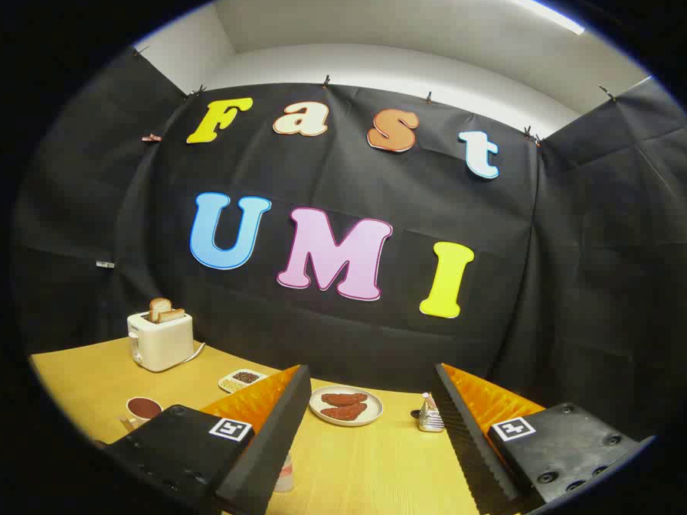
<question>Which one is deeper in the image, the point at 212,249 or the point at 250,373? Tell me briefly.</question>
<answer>The more distant is the point at 212,249.</answer>
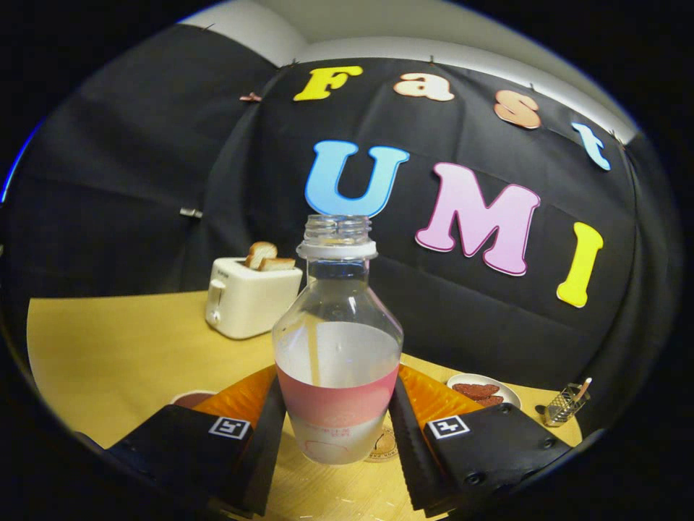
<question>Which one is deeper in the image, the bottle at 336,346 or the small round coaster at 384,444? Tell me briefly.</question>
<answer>The more distant is the small round coaster.</answer>
